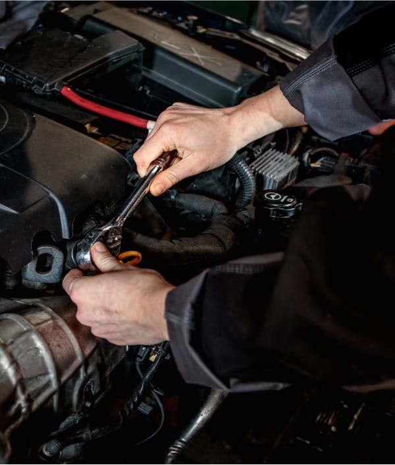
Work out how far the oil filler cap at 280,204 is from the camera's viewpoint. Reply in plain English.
Looking through the camera, the oil filler cap at 280,204 is about 100.7 centimetres away.

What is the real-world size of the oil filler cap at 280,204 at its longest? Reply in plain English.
The longest measurement of the oil filler cap at 280,204 is around 5.2 centimetres.

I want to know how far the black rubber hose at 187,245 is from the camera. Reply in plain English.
Measured from the camera, the black rubber hose at 187,245 is 97.7 centimetres away.

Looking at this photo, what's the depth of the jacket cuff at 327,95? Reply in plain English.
The depth of the jacket cuff at 327,95 is 104.6 centimetres.

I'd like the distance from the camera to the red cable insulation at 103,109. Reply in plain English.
From the viewpoint of this photo, the red cable insulation at 103,109 is 109.0 centimetres away.

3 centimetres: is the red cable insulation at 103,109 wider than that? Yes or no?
No

